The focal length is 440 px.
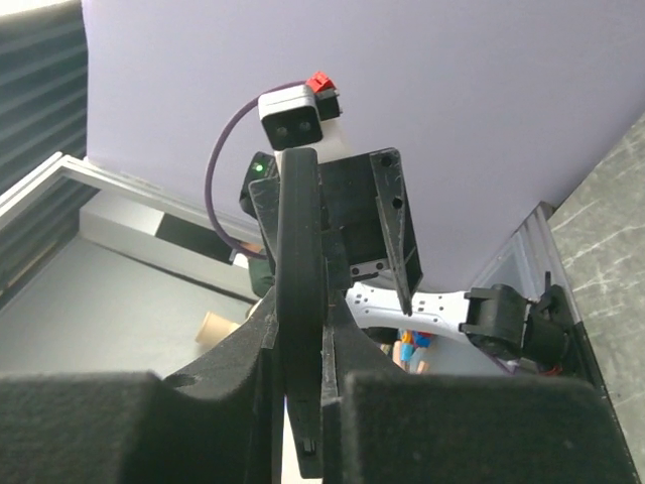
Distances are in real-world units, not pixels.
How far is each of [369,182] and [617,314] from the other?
42.3 cm

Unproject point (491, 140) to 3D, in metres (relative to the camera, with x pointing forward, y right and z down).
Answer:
(0.744, 0.289, -0.174)

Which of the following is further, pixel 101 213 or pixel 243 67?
pixel 101 213

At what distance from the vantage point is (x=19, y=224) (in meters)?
2.919

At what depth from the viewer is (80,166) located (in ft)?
2.962

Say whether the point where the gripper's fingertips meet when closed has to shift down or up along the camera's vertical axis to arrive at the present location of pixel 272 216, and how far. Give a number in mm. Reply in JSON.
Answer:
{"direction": "up", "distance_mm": 37}

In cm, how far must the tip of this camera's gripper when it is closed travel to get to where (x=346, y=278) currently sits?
20.1

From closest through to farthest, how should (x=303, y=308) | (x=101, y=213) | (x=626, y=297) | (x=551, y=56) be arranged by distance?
(x=303, y=308) < (x=626, y=297) < (x=551, y=56) < (x=101, y=213)

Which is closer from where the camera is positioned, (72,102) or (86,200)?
(72,102)

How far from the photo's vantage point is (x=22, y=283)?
10.211 feet

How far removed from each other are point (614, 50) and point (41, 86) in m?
2.965

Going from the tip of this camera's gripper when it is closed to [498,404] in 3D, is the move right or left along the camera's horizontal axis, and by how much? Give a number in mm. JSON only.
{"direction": "right", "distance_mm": 18}

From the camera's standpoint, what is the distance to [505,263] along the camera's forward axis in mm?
849

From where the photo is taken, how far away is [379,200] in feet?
1.038

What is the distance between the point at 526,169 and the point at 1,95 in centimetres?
270.3

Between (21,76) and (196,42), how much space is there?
2.333 meters

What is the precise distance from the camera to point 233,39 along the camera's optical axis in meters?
0.713

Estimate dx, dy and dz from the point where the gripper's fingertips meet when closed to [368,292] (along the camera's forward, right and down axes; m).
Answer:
(0.522, 0.075, 0.060)

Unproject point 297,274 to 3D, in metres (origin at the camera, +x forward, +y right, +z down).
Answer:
(0.112, -0.006, 0.008)

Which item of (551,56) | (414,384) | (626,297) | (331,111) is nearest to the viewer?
(414,384)

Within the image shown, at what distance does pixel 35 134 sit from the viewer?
267.8 cm

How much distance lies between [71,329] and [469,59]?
3189 millimetres

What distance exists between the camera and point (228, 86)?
30.18 inches

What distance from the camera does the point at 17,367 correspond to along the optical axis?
8.964 feet

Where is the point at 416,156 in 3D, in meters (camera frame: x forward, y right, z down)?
(0.791, 0.171, -0.154)

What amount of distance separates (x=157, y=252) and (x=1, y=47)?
1737 millimetres

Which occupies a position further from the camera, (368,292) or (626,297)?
(368,292)
